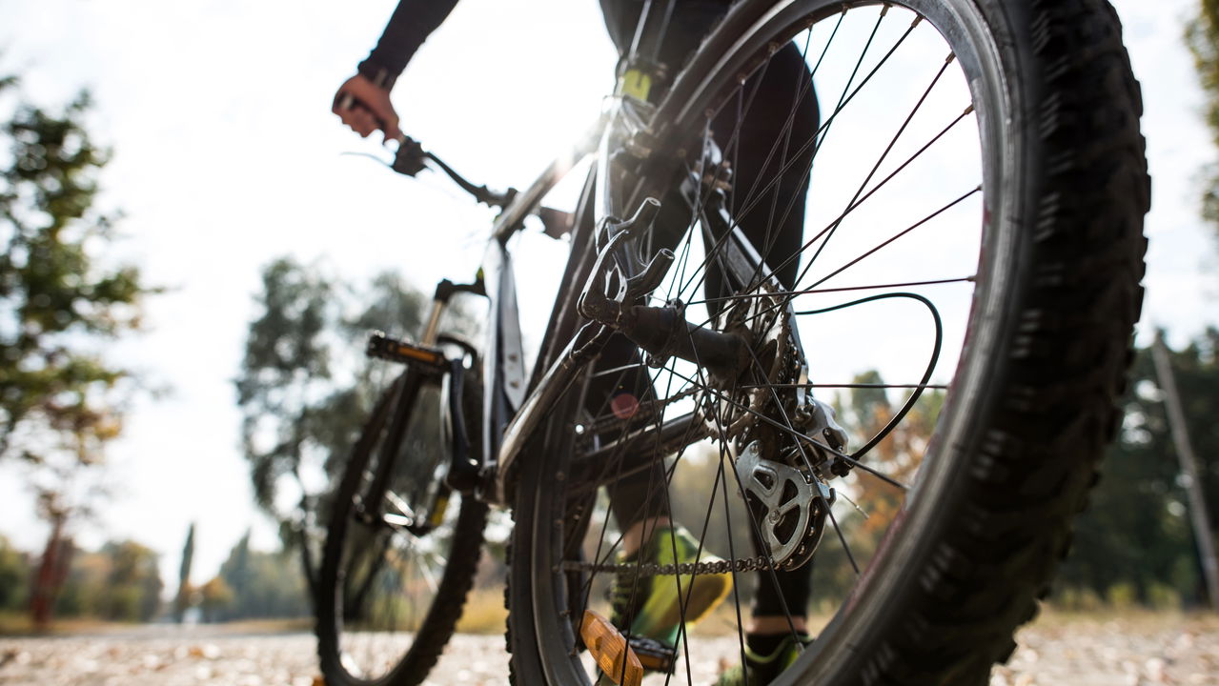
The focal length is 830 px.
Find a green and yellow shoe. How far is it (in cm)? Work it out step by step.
Pixel: (662, 591)
Edges: (620, 630), (707, 552)
Size in the image = √((707 − 620)² + (630 − 552)²) = 117 px
True size ≈ 14.4 cm
Depth = focal length × true size / size in the image = 830 × 14.4 / 117 = 102.2 cm
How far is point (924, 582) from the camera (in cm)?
47.9
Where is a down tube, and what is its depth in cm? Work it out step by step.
Pixel: (500, 350)
Edges: (493, 464), (502, 245)
Size in the image = √((502 − 493)² + (464 − 245)²) = 219 px
True size ≈ 32.0 cm
Depth = focal length × true size / size in the image = 830 × 32.0 / 219 = 121.3 cm
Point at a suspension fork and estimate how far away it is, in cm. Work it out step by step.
Pixel: (407, 396)
Edges: (374, 515), (446, 279)
Size in the image = √((446 − 374)² + (515 − 279)²) = 247 px
True size ≈ 46.6 cm
Depth = focal length × true size / size in the image = 830 × 46.6 / 247 = 156.6 cm
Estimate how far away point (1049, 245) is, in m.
0.47
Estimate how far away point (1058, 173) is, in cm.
48.1
